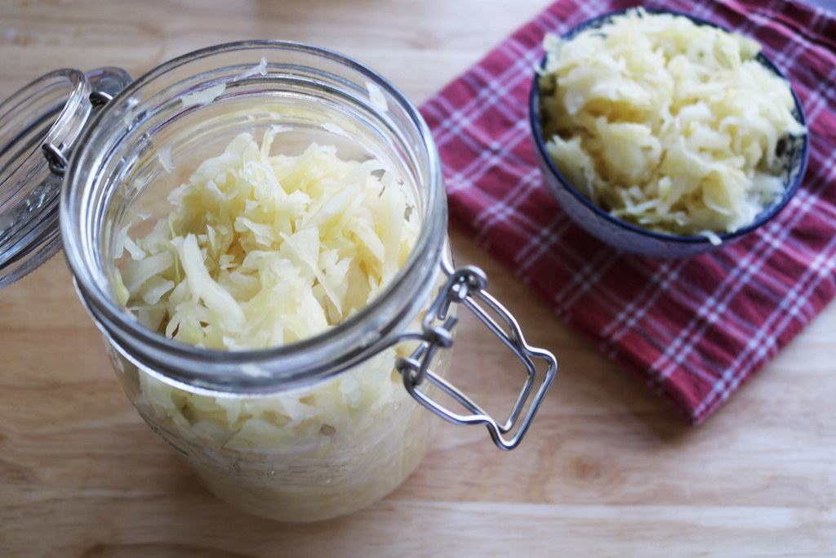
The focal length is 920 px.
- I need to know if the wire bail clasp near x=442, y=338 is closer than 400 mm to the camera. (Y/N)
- Y
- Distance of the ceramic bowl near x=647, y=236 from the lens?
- 360 mm
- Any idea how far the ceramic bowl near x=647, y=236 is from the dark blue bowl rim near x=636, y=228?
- 6 mm
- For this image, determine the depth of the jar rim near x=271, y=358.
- 232 mm
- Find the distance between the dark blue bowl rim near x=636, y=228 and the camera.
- 359 mm
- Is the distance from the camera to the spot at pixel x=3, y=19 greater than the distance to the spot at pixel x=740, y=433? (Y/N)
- Y
